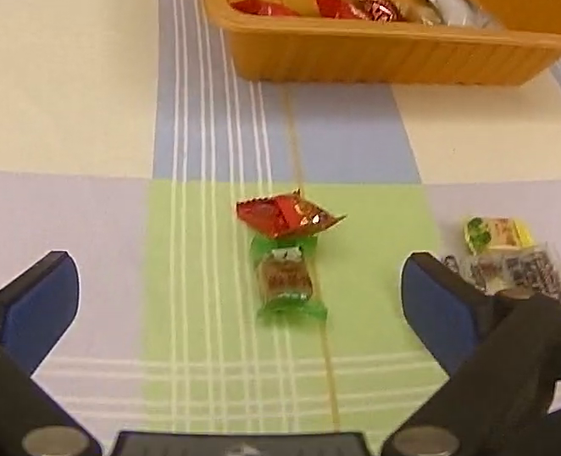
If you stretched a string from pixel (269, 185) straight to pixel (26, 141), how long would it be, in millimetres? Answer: I get 129 mm.
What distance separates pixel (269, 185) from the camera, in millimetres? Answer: Somewhere near 326 mm.
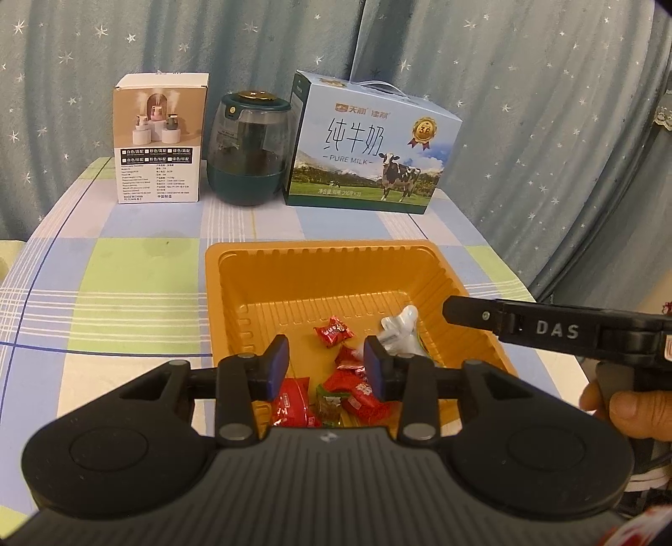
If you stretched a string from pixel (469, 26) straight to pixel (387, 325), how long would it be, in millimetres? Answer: I get 680 mm.
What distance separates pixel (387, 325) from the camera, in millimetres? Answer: Somewhere near 344 mm.
